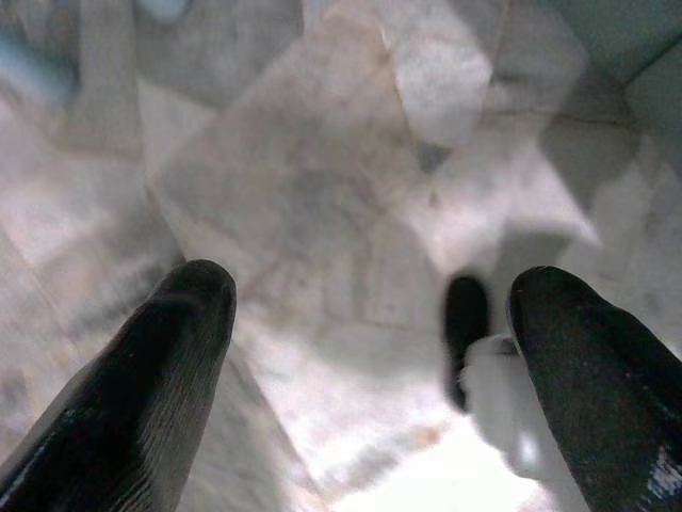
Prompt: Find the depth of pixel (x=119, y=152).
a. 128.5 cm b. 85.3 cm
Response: b

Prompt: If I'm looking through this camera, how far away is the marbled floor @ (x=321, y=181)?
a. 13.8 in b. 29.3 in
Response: b

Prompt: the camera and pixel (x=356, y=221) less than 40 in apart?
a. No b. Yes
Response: b

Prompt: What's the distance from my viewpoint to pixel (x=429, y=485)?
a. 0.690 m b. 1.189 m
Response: a

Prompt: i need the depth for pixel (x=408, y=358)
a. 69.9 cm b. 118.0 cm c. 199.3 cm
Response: a

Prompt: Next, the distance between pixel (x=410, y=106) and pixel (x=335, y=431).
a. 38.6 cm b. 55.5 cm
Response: b

